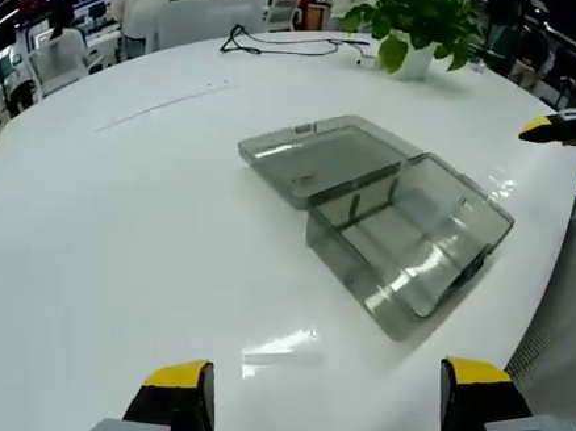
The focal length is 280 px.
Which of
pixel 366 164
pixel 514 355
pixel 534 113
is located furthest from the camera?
pixel 534 113

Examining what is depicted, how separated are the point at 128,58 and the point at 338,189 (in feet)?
7.725

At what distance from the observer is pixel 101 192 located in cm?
26.7

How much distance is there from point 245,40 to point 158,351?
98.1 centimetres

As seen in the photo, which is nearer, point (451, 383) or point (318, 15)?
point (451, 383)

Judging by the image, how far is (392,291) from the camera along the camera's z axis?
0.145 m

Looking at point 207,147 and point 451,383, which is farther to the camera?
point 207,147

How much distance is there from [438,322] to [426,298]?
2.2cm

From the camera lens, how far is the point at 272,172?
0.780 feet

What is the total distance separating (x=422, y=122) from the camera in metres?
0.414

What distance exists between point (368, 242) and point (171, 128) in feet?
1.025

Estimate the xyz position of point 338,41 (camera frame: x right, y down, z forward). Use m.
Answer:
(0.166, -0.665, 0.887)

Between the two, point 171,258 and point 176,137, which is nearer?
point 171,258

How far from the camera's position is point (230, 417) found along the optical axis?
0.131 m

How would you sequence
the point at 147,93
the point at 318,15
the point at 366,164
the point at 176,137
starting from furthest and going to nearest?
the point at 318,15, the point at 147,93, the point at 176,137, the point at 366,164

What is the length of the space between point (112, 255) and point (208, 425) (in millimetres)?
189

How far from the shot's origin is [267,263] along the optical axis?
21.1 centimetres

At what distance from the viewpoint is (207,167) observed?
0.967 feet

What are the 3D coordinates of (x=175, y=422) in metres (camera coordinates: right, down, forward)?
(-0.037, 0.060, 0.061)

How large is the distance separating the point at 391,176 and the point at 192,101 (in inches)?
14.03

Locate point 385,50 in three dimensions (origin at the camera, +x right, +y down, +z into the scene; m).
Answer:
(0.210, -0.391, 0.532)

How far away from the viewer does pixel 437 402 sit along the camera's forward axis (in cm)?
13.2

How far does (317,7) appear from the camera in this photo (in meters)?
3.442
